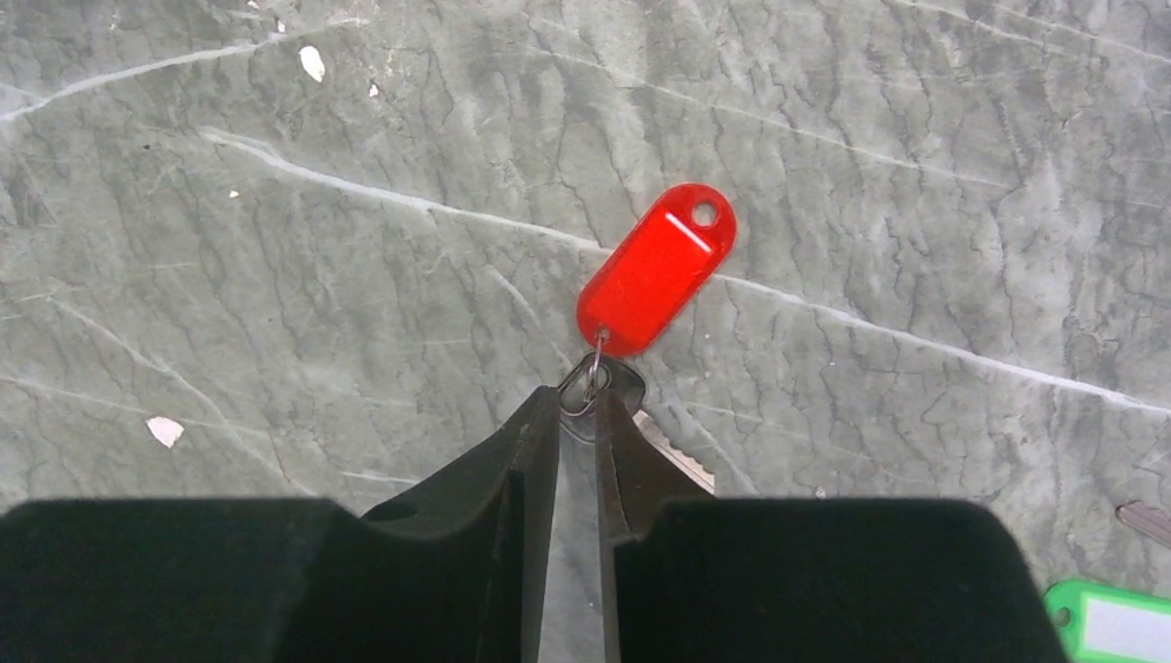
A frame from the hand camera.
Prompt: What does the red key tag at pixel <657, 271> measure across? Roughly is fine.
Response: I'd say 22mm.

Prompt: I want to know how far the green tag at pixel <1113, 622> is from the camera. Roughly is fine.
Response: Somewhere near 171mm.

